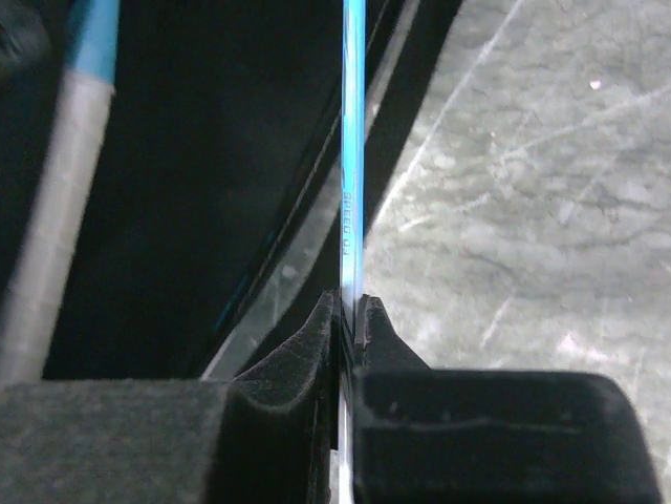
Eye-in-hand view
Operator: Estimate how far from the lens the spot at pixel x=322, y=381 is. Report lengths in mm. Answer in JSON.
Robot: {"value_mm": 78}
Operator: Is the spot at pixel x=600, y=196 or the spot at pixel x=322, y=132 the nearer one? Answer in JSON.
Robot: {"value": "spot at pixel x=600, y=196"}
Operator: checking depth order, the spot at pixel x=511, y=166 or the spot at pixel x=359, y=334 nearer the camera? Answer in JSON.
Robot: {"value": "spot at pixel x=359, y=334"}
